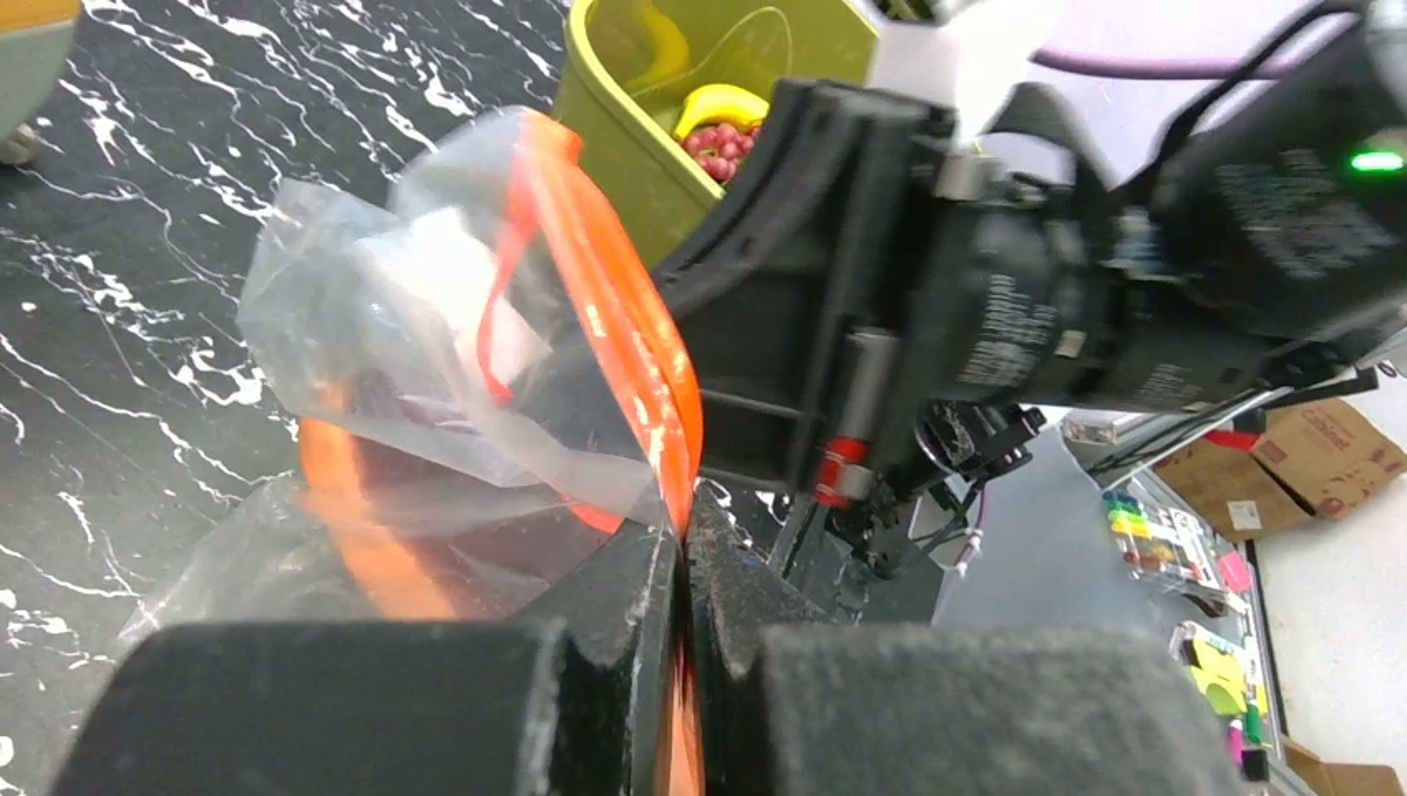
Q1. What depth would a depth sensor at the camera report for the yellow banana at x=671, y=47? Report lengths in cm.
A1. 64.5 centimetres

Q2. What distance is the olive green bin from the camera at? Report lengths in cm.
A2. 59.7 centimetres

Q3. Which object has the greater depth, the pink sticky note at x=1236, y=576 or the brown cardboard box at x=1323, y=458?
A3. the brown cardboard box

